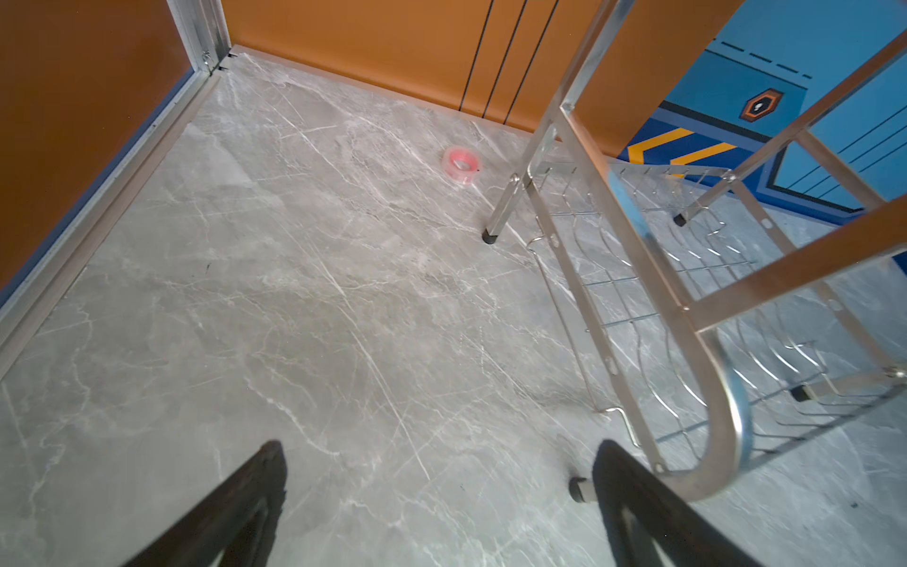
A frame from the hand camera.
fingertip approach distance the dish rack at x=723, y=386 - 4.3 cm
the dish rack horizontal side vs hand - Right
